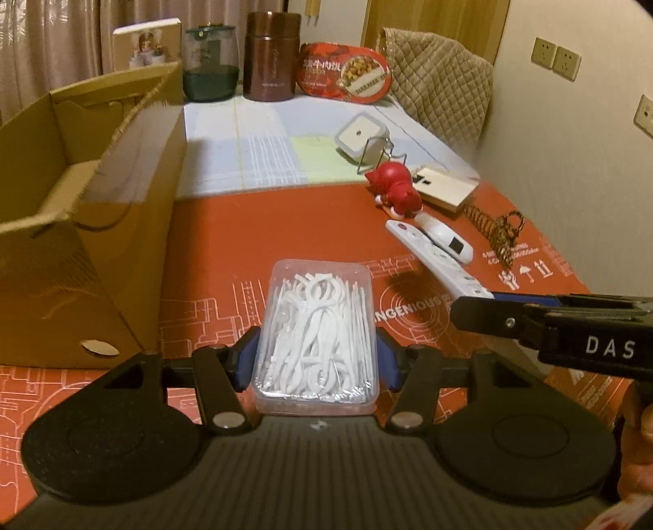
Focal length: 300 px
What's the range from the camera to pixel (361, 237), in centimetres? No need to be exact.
29
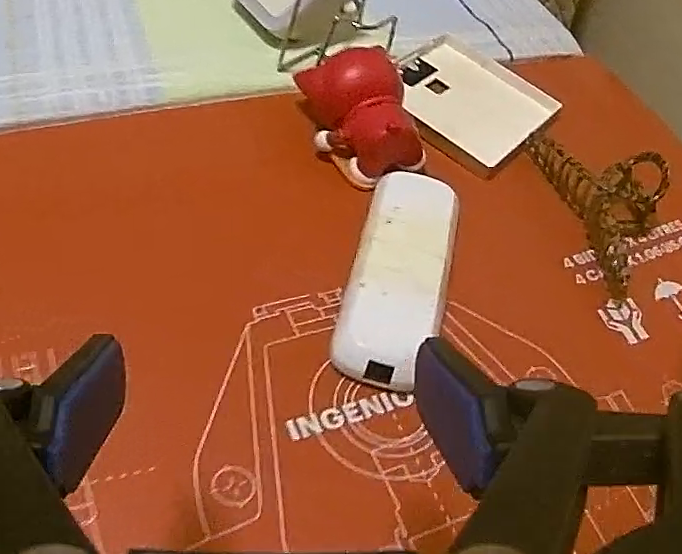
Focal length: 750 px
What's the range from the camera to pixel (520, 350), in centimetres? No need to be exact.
31
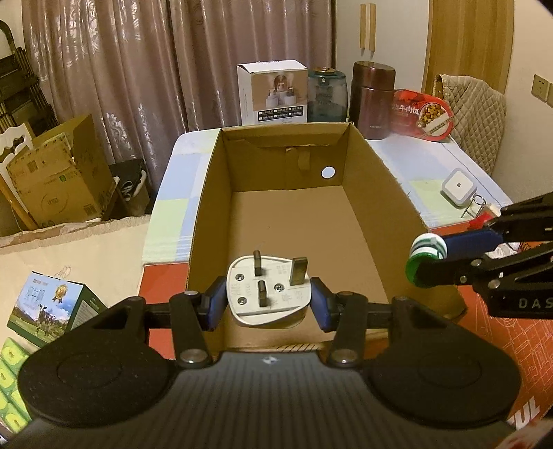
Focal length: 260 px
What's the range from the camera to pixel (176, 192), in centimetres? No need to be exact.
48
